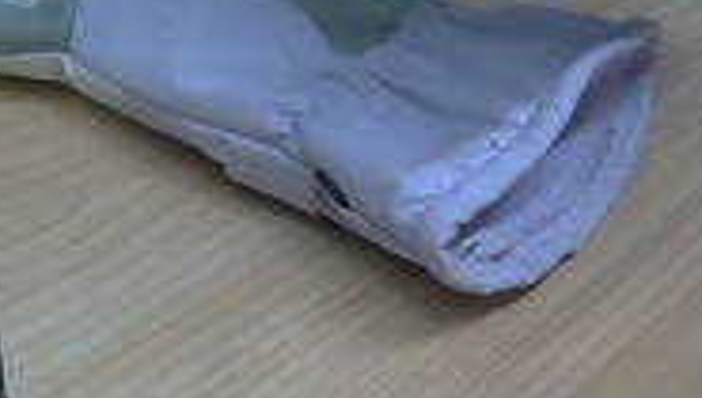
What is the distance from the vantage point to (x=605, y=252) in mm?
202

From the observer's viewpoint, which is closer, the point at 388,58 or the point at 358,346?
the point at 358,346

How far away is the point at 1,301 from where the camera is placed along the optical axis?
0.179m

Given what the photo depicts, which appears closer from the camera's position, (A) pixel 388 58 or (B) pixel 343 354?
(B) pixel 343 354

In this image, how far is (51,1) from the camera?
0.791 feet

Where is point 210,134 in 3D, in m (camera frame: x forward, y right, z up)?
(0.201, -0.035, 0.016)

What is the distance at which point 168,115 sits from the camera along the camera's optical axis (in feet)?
0.686

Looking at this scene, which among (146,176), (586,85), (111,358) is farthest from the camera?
(146,176)

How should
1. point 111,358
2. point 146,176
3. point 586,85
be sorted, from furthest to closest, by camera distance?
point 146,176, point 586,85, point 111,358

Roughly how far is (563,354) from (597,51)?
0.071m

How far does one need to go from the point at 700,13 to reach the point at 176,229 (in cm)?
22.5

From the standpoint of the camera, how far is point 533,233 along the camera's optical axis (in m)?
0.188

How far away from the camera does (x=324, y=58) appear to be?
203 millimetres

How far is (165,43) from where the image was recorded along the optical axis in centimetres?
21.1

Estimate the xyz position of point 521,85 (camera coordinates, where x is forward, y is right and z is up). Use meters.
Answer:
(0.187, 0.038, 0.026)

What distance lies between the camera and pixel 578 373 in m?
0.170

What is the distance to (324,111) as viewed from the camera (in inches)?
7.35

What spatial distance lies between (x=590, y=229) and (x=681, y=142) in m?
0.063

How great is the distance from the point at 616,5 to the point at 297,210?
178mm

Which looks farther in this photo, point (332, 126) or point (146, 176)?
point (146, 176)

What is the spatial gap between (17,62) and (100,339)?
0.110 m

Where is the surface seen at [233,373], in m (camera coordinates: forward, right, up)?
(0.165, -0.024, -0.035)

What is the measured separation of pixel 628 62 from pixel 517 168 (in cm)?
5.4
